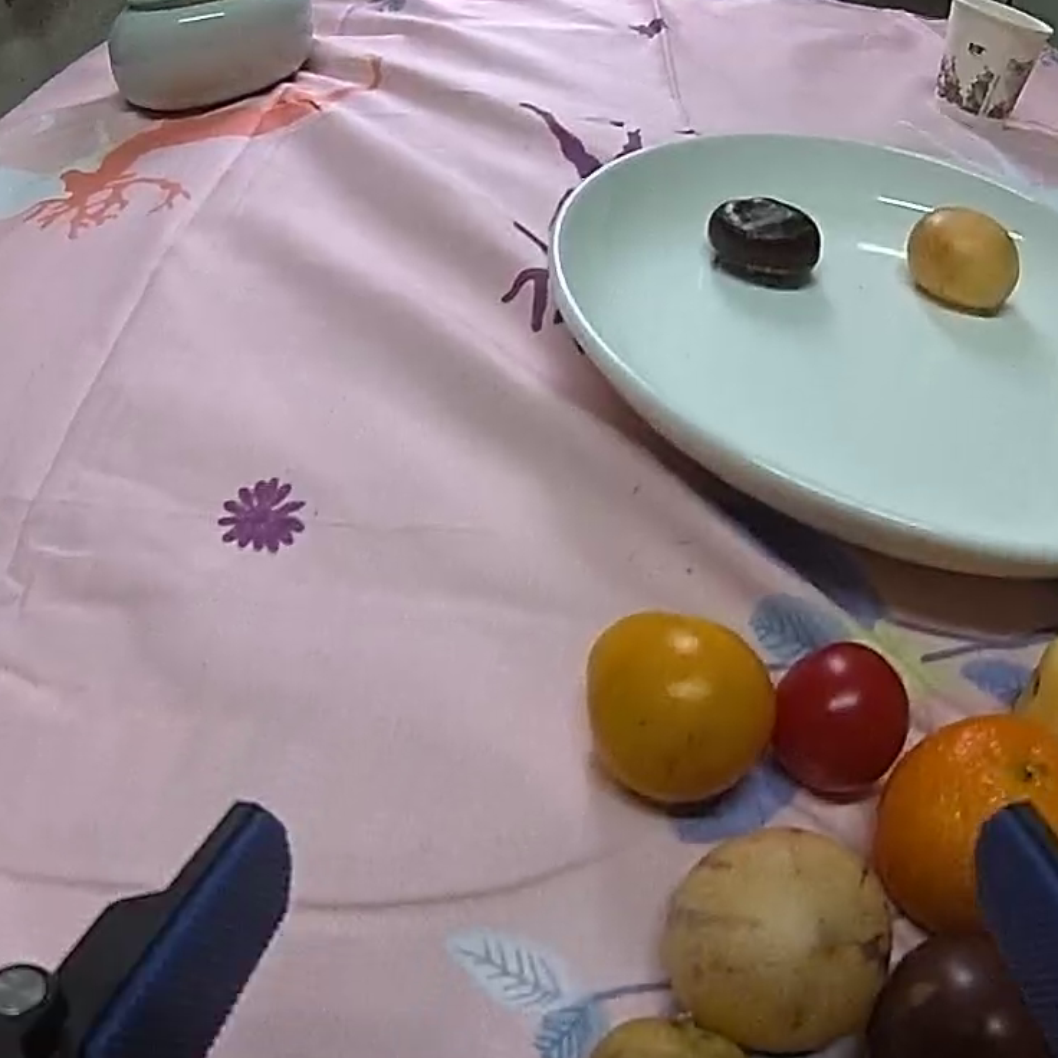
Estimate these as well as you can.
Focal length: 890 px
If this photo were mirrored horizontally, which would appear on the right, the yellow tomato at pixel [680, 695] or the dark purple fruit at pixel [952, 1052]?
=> The yellow tomato
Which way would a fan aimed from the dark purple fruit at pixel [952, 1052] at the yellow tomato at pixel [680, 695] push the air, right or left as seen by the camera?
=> Left
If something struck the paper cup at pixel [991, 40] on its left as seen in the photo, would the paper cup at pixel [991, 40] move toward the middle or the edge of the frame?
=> The edge
